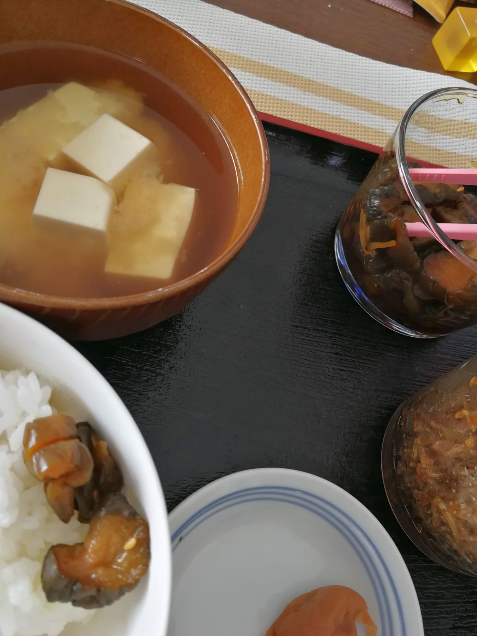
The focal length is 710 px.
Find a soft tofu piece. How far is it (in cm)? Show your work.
Pixel: (149, 227)
Edges: (128, 275), (170, 183)
Size in the image = sqrt((170 - 128)^2 + (275 - 183)^2) = 101 px
Actual size ≈ 2.9 cm
Distance from the camera = focal length * actual size / size in the image = 710 * 2.9 / 101 = 20.4 cm
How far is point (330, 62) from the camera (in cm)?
27.0
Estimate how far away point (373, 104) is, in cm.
26.7
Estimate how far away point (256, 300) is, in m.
0.221
